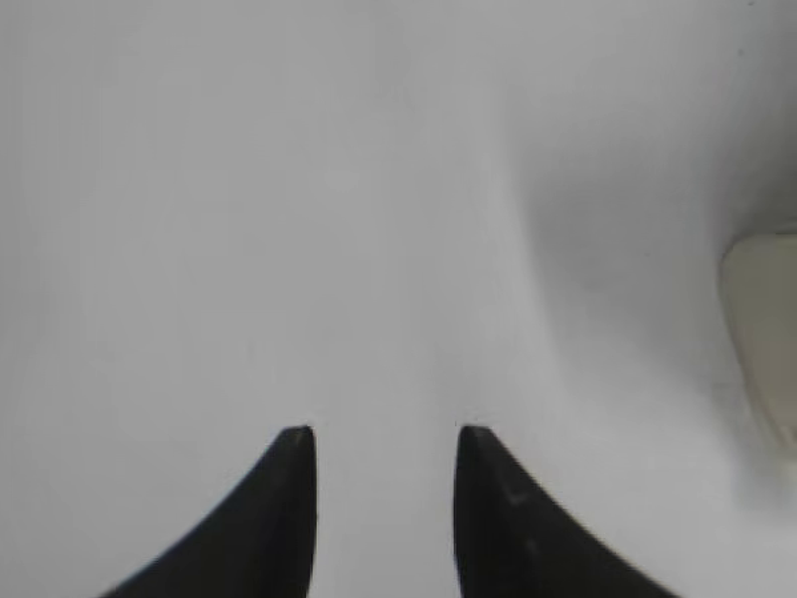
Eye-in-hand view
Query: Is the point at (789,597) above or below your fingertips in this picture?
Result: below
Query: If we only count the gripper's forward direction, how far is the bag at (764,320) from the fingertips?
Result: around 21.8 cm
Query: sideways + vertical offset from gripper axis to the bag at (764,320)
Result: right: 20.0 cm / down: 5.8 cm
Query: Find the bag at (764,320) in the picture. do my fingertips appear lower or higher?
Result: lower
